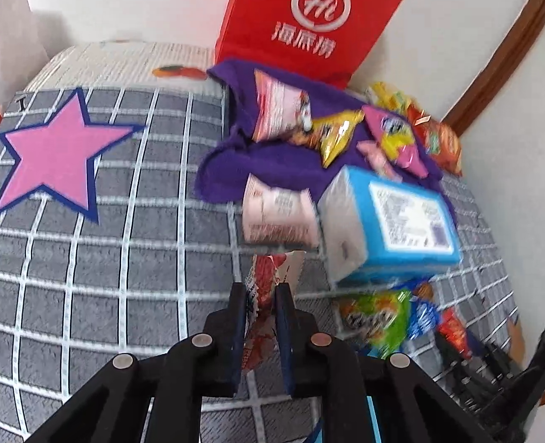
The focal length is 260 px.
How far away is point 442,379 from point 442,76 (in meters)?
0.684

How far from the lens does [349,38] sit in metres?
0.304

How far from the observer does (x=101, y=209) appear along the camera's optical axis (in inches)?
6.81

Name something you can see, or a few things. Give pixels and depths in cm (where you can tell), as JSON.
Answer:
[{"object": "grey checked bedspread", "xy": [95, 269], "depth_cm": 14.9}, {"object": "red-and-white strawberry snack packet", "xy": [273, 271]}]

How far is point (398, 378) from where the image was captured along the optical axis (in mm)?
57

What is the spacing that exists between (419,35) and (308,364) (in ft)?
2.135

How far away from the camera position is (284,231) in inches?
8.37

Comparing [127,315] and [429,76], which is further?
[429,76]

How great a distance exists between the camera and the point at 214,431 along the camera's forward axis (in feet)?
0.394

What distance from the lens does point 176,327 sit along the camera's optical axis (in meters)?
0.153

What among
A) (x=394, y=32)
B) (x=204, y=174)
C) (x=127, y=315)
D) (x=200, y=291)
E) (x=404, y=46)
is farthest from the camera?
(x=404, y=46)

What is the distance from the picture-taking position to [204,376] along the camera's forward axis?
0.062 metres

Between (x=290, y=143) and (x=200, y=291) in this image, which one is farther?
(x=290, y=143)

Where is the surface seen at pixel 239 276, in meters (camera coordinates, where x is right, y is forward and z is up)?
(-0.025, 0.191, -0.042)

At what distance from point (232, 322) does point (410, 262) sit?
0.174 meters

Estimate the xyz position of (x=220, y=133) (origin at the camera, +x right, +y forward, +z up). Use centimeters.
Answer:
(-5.5, 26.3, 9.5)

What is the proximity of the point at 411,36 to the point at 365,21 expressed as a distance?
0.792ft

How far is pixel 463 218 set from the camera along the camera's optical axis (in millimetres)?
396
